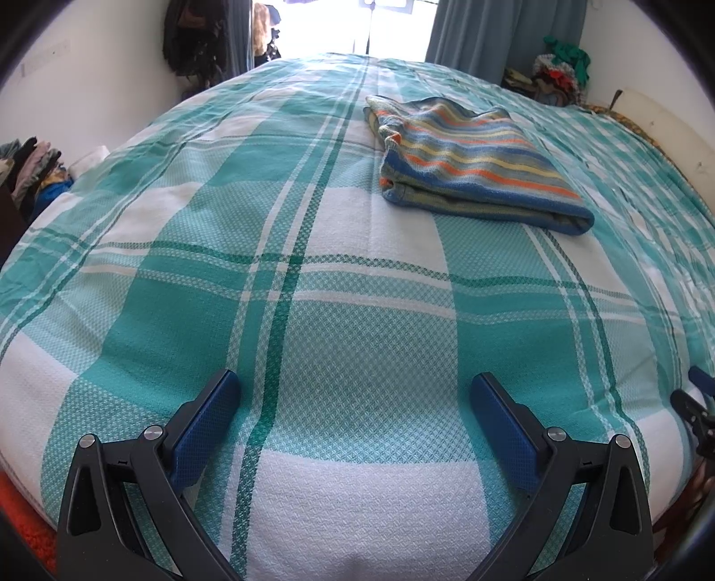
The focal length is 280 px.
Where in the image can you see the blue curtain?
(500, 35)

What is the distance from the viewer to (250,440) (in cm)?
8.0

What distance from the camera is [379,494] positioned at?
7.0cm

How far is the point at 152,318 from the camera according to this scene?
0.10m

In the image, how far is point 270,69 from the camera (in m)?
0.54

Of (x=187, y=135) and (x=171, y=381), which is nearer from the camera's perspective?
(x=171, y=381)

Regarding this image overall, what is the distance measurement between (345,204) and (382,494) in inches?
5.90

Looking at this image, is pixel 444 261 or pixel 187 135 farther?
pixel 187 135

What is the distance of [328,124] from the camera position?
0.861 feet

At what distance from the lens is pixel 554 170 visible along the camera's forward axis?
0.18m

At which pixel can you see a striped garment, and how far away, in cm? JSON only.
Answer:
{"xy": [473, 165], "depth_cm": 18.4}

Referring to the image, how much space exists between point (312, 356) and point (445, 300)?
6.3 centimetres

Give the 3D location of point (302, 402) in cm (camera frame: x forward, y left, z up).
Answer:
(9.0, 1.8, -3.7)

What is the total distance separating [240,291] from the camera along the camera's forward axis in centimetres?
11.0

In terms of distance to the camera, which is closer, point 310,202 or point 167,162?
point 310,202

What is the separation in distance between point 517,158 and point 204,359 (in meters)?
0.27

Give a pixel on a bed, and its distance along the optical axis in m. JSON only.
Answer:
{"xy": [133, 250], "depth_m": 0.128}

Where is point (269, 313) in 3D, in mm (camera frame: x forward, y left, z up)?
(105, 33, -7)

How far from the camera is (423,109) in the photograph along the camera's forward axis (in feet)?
0.91

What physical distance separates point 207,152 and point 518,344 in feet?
0.95
